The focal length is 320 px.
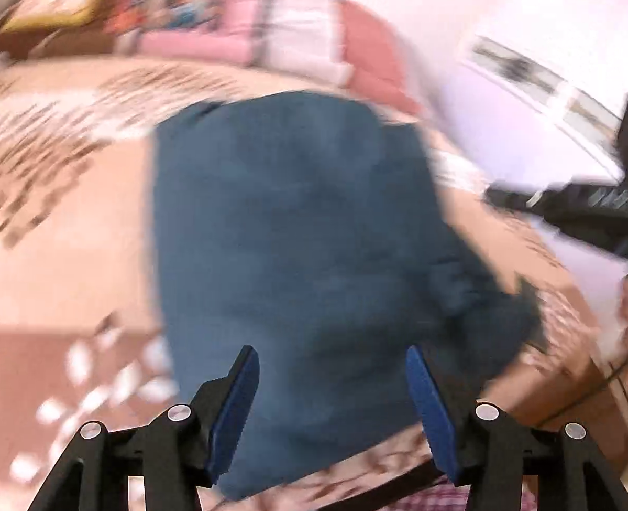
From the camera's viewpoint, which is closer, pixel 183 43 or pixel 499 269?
pixel 499 269

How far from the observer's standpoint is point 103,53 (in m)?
0.67

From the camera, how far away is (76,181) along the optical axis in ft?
1.05

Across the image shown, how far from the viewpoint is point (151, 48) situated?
28.75 inches

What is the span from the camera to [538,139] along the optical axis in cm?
131.8

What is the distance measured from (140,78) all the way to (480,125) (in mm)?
1803

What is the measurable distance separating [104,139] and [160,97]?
21.4 centimetres

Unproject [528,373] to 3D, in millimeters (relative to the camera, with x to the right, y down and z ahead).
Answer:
(332, 179, 389)

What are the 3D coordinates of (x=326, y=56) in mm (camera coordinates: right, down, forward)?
(37, -770, 1070)

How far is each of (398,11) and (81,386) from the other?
2012mm

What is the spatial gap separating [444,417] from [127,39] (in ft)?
3.64

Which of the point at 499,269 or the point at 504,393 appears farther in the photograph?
the point at 499,269

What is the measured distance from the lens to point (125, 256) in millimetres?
282

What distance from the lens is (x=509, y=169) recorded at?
1.49 meters

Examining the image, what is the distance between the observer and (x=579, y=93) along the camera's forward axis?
3.445 ft

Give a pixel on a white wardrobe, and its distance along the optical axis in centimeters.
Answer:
(548, 59), 117.4 centimeters

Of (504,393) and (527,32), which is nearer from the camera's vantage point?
(504,393)

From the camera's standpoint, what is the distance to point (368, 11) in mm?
1336

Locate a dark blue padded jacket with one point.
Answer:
(296, 264)
